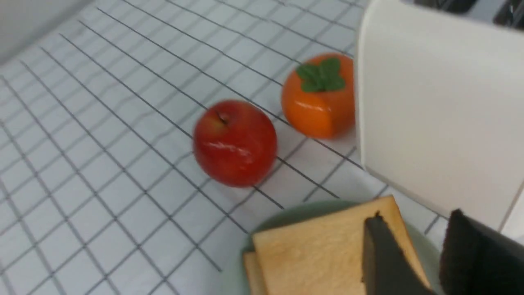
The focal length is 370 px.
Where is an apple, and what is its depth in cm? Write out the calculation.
Position in the image: (235, 133)
Opposite edges: (197, 121), (272, 165)
Size in the image = √((272 - 197)² + (165 - 121)²) = 87 px
Actual size ≈ 8.3 cm
Distance = focal length × actual size / size in the image = 370 × 8.3 / 87 = 35.3 cm
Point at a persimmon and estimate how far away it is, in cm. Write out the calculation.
Position in the image: (317, 101)
Opposite edges: (316, 56), (319, 138)
Size in the image = √((319 - 316)² + (138 - 56)²) = 82 px
Actual size ≈ 8.4 cm
Distance = focal length × actual size / size in the image = 370 × 8.4 / 82 = 37.9 cm
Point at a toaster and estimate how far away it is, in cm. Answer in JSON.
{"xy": [439, 60], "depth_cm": 19.0}
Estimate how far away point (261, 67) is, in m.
0.48
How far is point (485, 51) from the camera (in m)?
0.18
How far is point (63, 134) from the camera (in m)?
0.53
